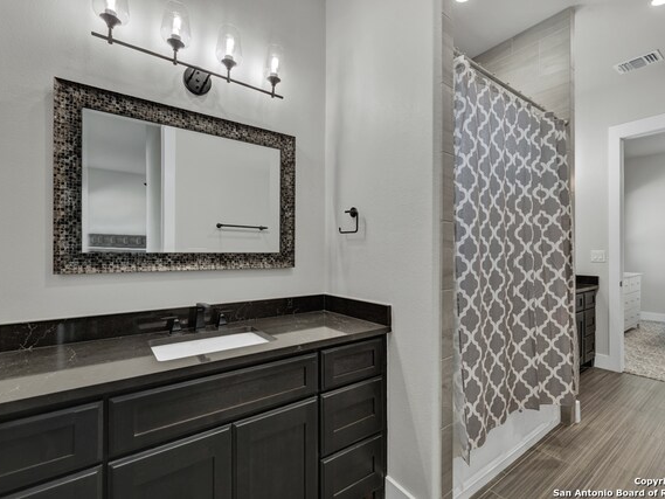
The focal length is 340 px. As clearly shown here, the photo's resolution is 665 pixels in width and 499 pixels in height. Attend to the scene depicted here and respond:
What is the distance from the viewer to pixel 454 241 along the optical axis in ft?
5.08

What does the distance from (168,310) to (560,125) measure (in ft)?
8.87

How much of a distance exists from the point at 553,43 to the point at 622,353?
2996mm

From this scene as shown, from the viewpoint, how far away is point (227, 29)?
1.68 metres

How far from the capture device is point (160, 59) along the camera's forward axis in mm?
1605

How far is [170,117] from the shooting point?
1.62 meters

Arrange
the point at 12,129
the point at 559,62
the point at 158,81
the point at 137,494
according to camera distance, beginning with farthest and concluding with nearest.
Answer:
the point at 559,62 → the point at 158,81 → the point at 12,129 → the point at 137,494

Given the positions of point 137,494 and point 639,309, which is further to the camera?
point 639,309

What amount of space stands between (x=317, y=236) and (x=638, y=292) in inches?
221

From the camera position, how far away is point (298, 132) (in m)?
2.04

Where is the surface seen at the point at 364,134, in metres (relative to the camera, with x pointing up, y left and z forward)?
(0.63, -0.18, 1.85)

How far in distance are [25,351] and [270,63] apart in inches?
67.5

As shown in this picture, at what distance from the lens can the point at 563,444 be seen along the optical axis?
6.97 feet

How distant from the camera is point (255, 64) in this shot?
187 centimetres

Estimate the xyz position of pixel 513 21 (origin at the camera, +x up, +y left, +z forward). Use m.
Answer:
(1.77, -1.41, 2.58)

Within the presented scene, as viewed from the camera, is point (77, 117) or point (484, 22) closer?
point (77, 117)

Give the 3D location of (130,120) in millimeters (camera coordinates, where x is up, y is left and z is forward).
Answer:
(578, 910, 1524)

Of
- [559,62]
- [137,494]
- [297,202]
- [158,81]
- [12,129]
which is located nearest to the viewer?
[137,494]

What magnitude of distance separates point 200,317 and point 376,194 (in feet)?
3.52

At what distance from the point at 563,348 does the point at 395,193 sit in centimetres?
152

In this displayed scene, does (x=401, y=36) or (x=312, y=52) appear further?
(x=312, y=52)

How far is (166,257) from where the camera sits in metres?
1.62

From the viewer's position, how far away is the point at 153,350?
1344 millimetres
